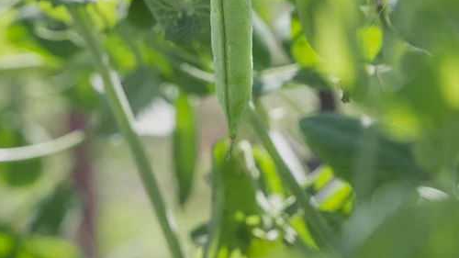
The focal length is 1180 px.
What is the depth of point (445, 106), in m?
0.290
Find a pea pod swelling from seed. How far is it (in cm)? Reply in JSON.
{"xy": [230, 28], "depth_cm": 35.0}
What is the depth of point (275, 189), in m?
0.513
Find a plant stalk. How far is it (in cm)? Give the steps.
Location: (291, 181)
Opposite edges: (249, 109), (331, 247)
Apparent size = √((331 − 249)² + (247 − 109)²) = 161 px
Real size ≈ 5.8 cm
Distance = focal length × real size ÷ apparent size = 1180 × 5.8 ÷ 161 = 42.5 cm
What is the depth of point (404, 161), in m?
0.412
